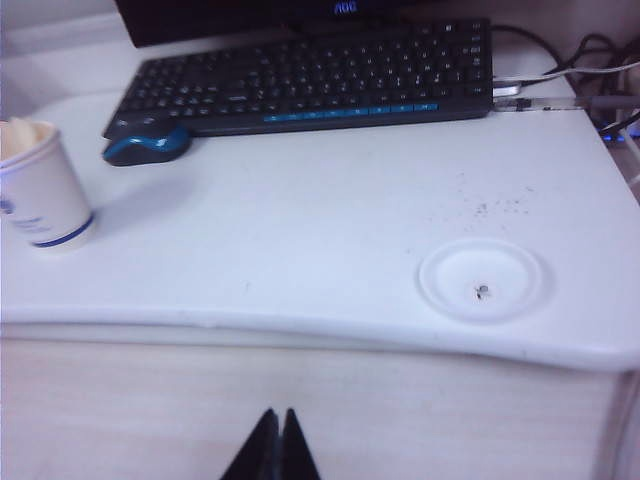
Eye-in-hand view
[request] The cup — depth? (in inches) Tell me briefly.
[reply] About 13.4 inches.
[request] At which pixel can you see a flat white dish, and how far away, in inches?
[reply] (480, 279), 10.9 inches
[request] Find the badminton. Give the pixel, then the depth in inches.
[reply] I'd need a view that shows the badminton, and this one doesn't.
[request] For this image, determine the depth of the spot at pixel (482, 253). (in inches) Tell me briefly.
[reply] It's roughly 11.5 inches from the lens.
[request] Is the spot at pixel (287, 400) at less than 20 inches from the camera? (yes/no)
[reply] Yes.
